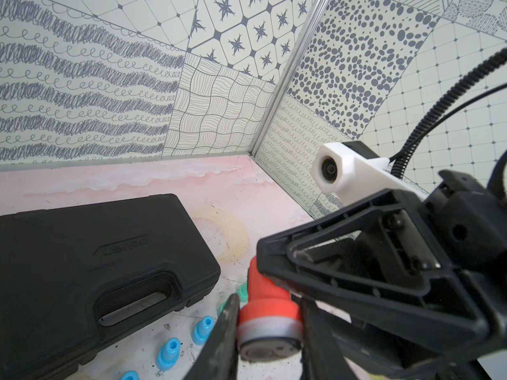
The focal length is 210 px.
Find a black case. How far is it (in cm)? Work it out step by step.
Position in the image: (79, 260)
Endpoints: (91, 204), (109, 345)
Size in pixels = sqrt((109 - 91)^2 + (345 - 204)^2) = 142 px
Physical size ≈ 18.2 cm
Depth = focal length * physical size / size in pixels = 210 * 18.2 / 142 = 26.9 cm
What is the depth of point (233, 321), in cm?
8.0
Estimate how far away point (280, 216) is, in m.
0.648
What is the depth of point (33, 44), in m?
0.330
